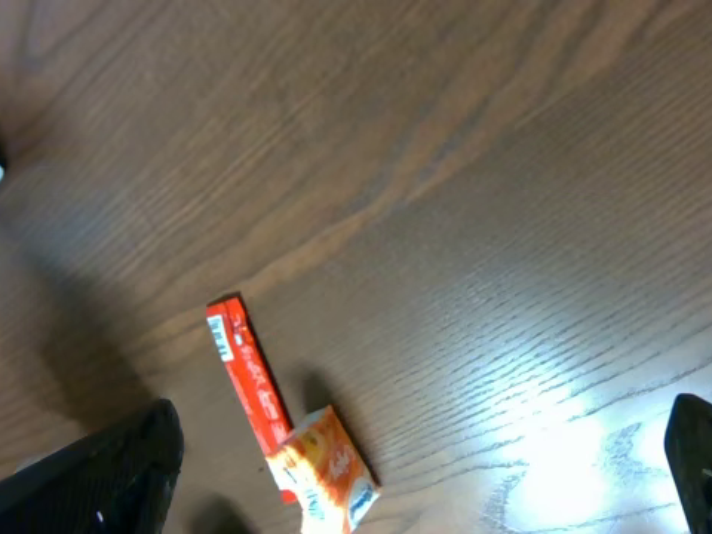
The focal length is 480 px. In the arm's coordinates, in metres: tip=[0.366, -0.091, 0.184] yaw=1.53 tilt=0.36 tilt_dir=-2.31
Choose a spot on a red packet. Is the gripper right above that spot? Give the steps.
Red packet: at (239, 349)
Where the gripper would land: (510, 262)
Error right in the image ≈ -0.183 m
Error up in the image ≈ -0.073 m
Image right, in the arm's axes = (cos(yaw), sin(yaw)) = (cos(1.53), sin(1.53)) = (0.041, 0.999)
Image up, in the arm's axes = (-sin(yaw), cos(yaw)) = (-0.999, 0.041)
Move = error right * image right + error up * image up = -0.183 * (0.041, 0.999) + (-0.073) * (-0.999, 0.041) = (0.065, -0.186) m
New position = tip + move = (0.366, -0.091) + (0.065, -0.186) = (0.431, -0.277) m
Distance to move = sqrt(0.065^2 + (-0.186)^2) = 0.197 m
Lined up (within 0.02 m)? 0.197 >= 0.02, so no
